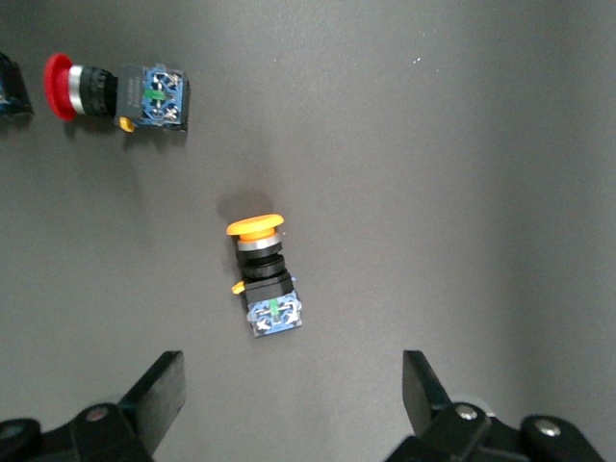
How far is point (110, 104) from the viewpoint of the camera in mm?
227

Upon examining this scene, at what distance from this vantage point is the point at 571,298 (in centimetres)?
31.6

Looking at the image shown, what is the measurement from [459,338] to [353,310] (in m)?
0.094

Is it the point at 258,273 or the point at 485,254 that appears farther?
the point at 485,254

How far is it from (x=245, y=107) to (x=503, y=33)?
21.0 cm

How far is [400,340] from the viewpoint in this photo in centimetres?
29.5

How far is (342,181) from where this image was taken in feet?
0.912

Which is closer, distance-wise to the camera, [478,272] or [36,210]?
[36,210]

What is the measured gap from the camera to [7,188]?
0.799 feet

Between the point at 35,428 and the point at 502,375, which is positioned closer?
the point at 35,428

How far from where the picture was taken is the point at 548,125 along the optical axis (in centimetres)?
30.1

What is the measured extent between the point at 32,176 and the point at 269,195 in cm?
15.7

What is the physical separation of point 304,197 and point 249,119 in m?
0.068

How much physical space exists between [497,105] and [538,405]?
0.843 feet

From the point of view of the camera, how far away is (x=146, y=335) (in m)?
0.265

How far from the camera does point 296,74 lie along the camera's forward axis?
0.876ft

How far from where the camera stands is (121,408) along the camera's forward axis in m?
0.114

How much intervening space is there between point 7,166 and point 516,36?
381 millimetres

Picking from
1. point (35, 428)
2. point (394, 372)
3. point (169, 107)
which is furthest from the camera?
point (394, 372)

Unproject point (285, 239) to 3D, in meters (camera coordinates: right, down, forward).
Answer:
(-0.019, 0.005, 0.275)

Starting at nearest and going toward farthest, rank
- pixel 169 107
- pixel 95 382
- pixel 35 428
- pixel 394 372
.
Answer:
1. pixel 35 428
2. pixel 169 107
3. pixel 95 382
4. pixel 394 372

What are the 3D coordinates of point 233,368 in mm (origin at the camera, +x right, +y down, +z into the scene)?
(-58, 101, 276)

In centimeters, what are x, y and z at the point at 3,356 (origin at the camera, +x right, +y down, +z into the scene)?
(-20.9, 8.4, 25.1)
